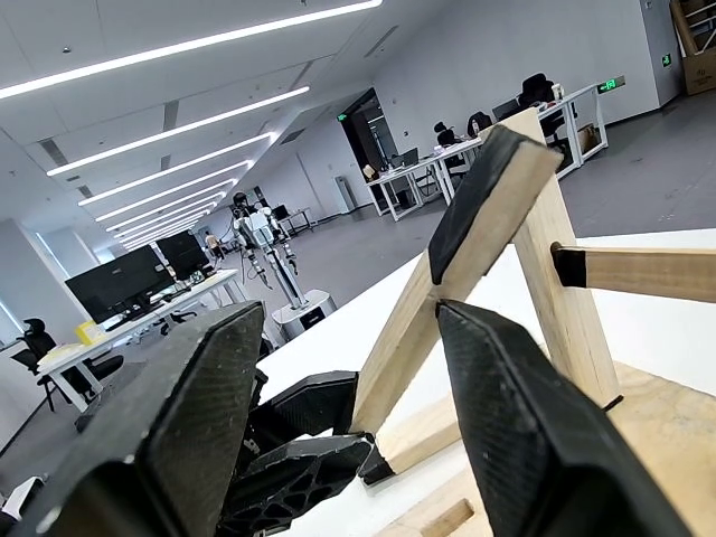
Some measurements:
How far away from the viewer does pixel column 393, row 434 sit? Write numbers in words.
=> Twelve inches
Camera distance of pixel column 267, row 476? Write numbers in words.
=> Five inches
What depth would a depth sensor at the camera report for pixel column 687, row 516? Write numbers in words.
=> Six inches
does pixel column 128, row 515 sit closer to the lens than pixel column 652, row 366 does
=> Yep
How much distance lies between pixel column 128, row 515 and pixel column 267, row 476, point to point? Write numbers in words.
=> Four inches
Please tell me the depth of pixel column 646, row 431 as seen from the camera. Write numbers in words.
=> Eight inches
what's the real distance pixel column 652, row 366 to pixel column 520, row 160
Write numbers in words.
=> Twelve inches
How far is pixel column 393, row 434 located from pixel column 646, row 431? Write numbers in words.
=> Seven inches
